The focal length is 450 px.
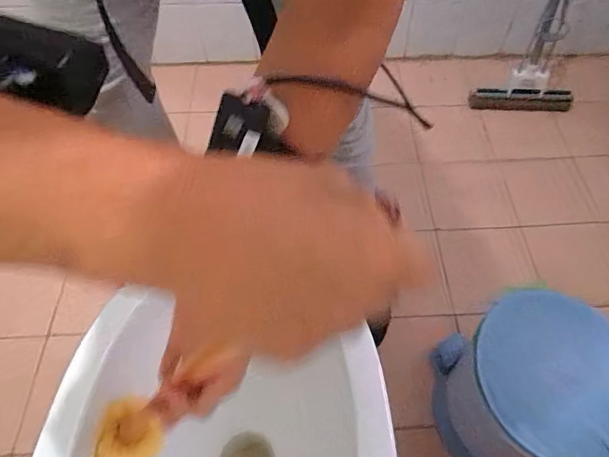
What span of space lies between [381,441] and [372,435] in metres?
0.01

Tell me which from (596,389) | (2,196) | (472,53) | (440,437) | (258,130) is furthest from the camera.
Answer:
(472,53)

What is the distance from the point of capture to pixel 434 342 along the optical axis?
92.4cm

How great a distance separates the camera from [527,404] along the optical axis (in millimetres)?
567

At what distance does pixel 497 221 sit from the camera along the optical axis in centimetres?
106.7

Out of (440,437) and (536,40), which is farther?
(536,40)

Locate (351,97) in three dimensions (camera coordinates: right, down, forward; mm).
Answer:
(34, -95, 311)

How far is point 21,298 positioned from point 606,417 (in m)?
1.17

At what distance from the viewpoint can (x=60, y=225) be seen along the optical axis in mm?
160

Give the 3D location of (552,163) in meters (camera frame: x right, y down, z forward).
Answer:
(0.683, -0.179, 1.174)

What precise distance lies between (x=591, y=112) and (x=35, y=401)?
1.55 metres

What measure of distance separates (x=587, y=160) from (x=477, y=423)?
78.5 cm

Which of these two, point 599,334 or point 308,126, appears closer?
point 308,126

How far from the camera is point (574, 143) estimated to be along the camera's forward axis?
3.739 ft

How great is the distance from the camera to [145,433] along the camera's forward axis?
0.51m

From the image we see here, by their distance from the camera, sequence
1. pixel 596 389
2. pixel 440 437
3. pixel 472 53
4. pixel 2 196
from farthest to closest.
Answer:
1. pixel 472 53
2. pixel 440 437
3. pixel 596 389
4. pixel 2 196

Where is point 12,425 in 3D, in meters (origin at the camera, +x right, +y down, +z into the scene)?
(-0.586, 0.394, 0.976)

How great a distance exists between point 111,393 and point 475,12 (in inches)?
50.17

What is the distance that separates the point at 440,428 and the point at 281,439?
0.37m

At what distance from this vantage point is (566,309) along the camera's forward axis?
642mm

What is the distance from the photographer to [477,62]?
1.25 metres

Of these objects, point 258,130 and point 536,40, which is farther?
point 536,40

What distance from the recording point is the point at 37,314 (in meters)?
1.10
